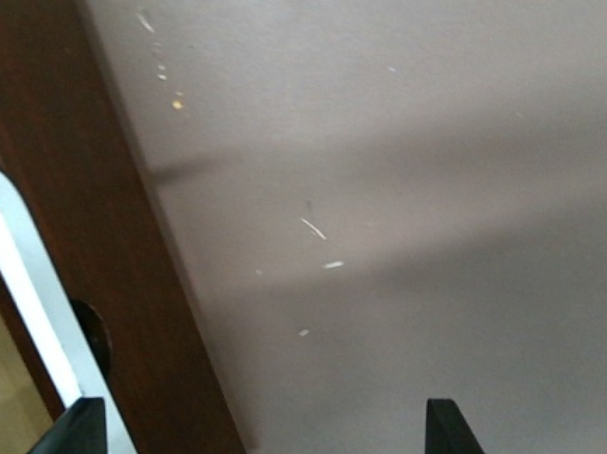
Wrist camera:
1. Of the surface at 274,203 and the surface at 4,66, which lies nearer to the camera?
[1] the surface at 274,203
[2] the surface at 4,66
[2]
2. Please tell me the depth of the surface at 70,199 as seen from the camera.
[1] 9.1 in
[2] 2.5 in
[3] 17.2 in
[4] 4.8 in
[1]
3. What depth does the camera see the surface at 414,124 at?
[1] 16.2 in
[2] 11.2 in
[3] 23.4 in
[2]
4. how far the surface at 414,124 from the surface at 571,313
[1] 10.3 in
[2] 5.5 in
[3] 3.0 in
[2]
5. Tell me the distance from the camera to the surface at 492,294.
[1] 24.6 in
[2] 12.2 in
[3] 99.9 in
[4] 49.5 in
[2]
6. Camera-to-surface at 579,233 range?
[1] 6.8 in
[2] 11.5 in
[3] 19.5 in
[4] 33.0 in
[2]
